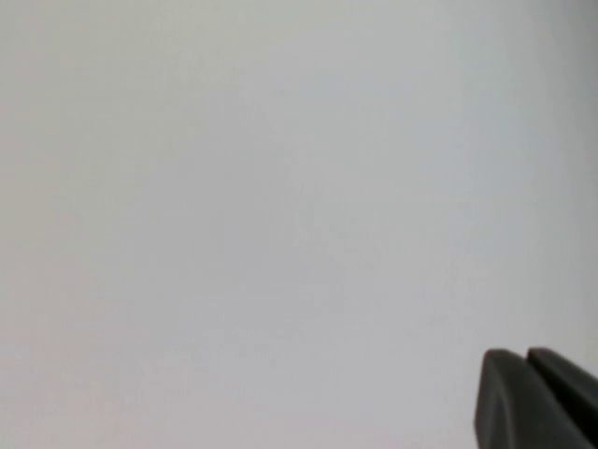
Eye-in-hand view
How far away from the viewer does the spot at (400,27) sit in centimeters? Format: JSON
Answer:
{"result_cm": 45.3}
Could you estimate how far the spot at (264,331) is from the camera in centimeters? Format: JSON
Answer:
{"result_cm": 44.8}
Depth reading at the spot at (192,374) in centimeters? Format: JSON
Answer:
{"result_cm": 44.6}
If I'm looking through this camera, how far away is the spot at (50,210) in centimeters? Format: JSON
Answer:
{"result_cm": 44.4}
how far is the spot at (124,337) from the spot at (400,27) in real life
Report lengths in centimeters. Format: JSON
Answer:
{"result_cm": 32.6}
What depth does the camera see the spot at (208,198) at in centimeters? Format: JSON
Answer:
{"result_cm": 44.8}
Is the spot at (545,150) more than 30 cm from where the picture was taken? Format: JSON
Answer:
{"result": true}
